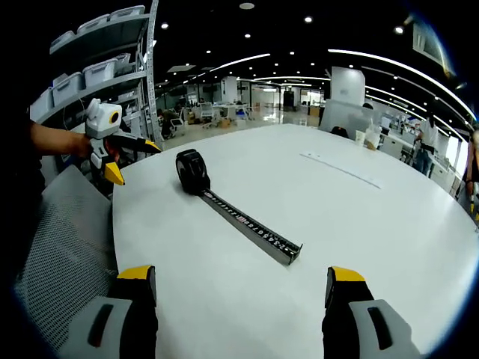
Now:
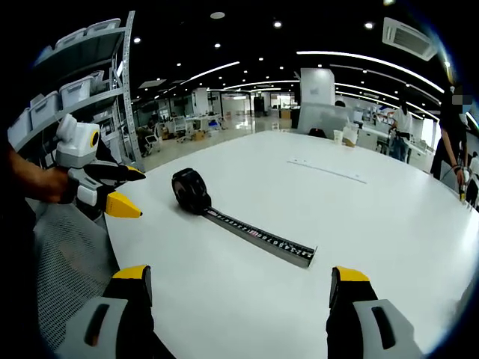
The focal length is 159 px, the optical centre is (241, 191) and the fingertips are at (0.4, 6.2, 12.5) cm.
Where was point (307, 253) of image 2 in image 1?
[290, 249]
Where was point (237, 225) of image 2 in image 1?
[228, 209]
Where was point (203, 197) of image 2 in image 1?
[202, 178]
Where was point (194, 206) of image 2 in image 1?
[193, 186]
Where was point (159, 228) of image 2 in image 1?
[156, 203]
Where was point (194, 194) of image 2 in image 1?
[193, 174]
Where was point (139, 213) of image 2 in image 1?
[122, 182]
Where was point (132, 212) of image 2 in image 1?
[116, 180]
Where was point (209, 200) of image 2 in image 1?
[209, 182]
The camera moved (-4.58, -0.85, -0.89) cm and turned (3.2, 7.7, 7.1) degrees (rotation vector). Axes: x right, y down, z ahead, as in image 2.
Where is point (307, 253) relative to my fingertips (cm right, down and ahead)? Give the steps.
Match in image 1: (290, 249)
Lens distortion: too large to triangulate
Depth by eye ≈ 19.9 cm
Right of the camera ≈ 9.2 cm
Down from the camera ≈ 8.8 cm
From the fingertips = (right, down, depth) − fingertips = (9.2, 8.8, 19.9) − (0.4, 6.2, 12.5) = (8.8, 2.6, 7.4) cm
Is that point where the fingertips would close? no
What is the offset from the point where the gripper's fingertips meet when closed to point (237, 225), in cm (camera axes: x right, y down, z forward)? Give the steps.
Match in image 1: (228, 209)
Lens distortion: small
With the camera's turn undone = (228, 209) rotated by (-3.2, -7.7, -7.1) degrees = (209, 221)
Disparity in x = 209 − 237 = -28 px
Pixels from centre = 209 − 241 = -32 px
Depth = (focal length × move right − pixels from centre × move ahead) ÷ disparity = (159 × (-4.58) − (-32) × (-0.89)) ÷ (-28) = (-728.22 − 28.48) ÷ (-28) = -756.7 ÷ (-28) = 27.0 cm
Right of the camera ≈ -0.7 cm
Down from the camera ≈ 6.0 cm
From the fingertips = (right, down, depth) − fingertips = (-0.7, 6.0, 27.0) − (0.4, 6.2, 12.5) = (-1.1, -0.2, 14.5) cm
Is that point where the fingertips would close? no
